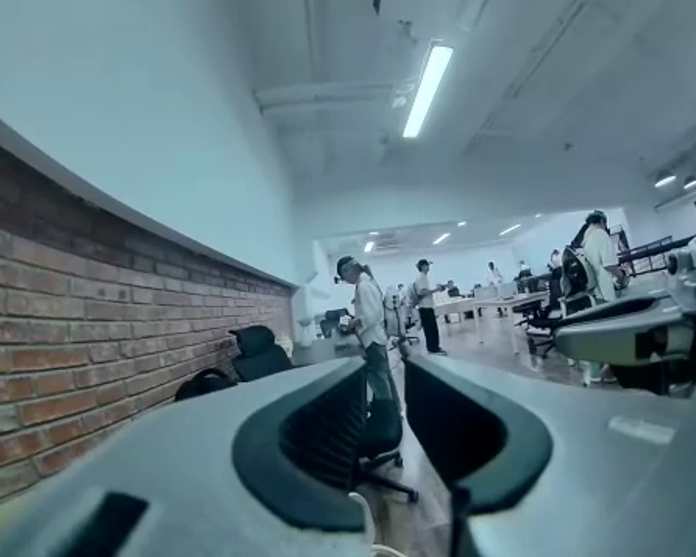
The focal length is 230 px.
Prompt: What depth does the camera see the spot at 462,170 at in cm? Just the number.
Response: 327

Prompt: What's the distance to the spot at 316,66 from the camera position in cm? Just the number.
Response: 158

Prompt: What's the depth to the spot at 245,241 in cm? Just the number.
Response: 143

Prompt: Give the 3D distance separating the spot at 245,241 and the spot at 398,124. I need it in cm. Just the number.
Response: 221

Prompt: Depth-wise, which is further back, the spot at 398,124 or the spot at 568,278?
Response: spot at 398,124

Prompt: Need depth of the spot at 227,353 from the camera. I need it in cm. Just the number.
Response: 129

